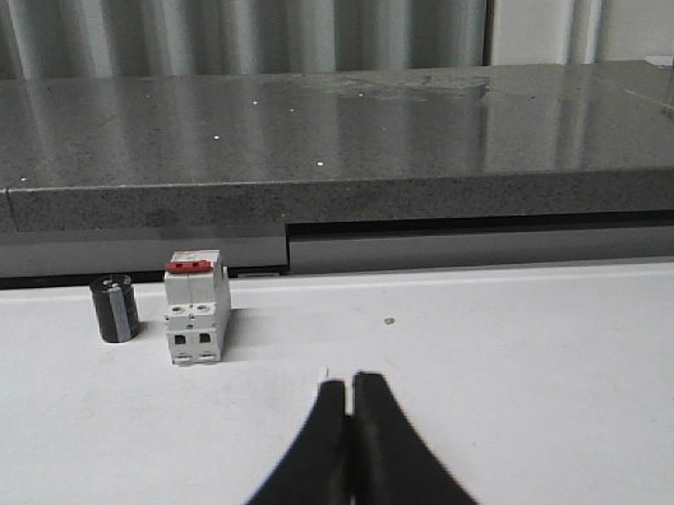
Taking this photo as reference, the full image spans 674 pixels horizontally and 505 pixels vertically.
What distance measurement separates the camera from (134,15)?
110.1cm

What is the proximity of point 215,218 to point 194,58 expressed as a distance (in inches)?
25.97

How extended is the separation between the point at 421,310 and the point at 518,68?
718mm

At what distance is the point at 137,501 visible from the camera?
0.349m

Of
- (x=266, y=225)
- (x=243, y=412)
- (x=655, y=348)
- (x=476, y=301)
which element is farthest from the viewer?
(x=266, y=225)

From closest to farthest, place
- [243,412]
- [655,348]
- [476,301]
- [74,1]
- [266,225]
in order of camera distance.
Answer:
1. [243,412]
2. [655,348]
3. [476,301]
4. [266,225]
5. [74,1]

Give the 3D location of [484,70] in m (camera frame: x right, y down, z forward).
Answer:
(0.250, -0.309, 1.068)

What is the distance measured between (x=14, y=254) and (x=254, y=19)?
665mm

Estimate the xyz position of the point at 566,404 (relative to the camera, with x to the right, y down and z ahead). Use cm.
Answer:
(14.9, 9.9, 40.9)

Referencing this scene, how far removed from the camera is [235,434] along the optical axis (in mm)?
394

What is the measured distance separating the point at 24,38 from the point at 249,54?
1.230 ft

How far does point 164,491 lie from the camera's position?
1.163ft

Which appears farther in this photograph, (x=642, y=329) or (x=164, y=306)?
(x=164, y=306)

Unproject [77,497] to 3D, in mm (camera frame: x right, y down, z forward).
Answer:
(-144, 136, 353)

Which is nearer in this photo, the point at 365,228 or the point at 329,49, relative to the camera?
the point at 365,228

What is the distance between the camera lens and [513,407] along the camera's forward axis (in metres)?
0.408

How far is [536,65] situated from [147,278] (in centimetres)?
81.2

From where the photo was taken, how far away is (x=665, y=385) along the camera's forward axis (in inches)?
16.65

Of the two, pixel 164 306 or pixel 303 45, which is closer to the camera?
pixel 164 306

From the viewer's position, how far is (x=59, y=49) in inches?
43.99

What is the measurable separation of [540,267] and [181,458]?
369 millimetres

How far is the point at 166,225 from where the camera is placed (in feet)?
1.836

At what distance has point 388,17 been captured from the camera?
110.9 centimetres
